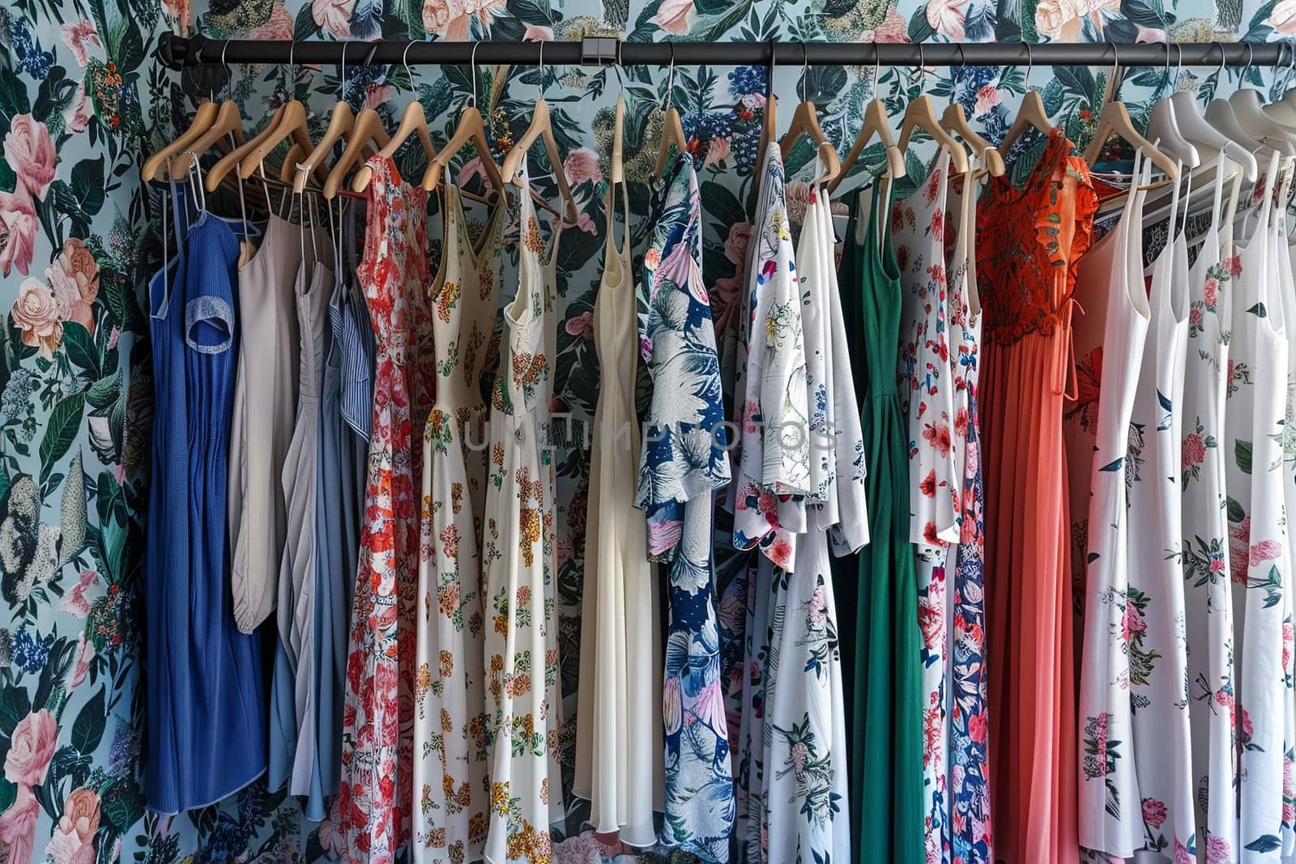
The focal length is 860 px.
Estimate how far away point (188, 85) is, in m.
1.77
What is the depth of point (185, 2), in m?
1.78
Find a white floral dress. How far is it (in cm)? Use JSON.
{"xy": [1110, 520], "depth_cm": 140.7}
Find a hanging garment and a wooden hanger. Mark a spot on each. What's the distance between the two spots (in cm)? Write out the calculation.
Hanging garment: pixel (620, 580), depth: about 148.5 cm
Wooden hanger: pixel (550, 148), depth: about 154.2 cm
Difference across the image: about 78.1 cm
Depth difference = 154.2 - 148.5 = 5.7 cm
Straight-line distance = sqrt(difference across the image^2 + depth difference^2) = sqrt(78.1^2 + 5.7^2) = 78.3 cm
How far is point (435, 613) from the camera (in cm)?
151.4
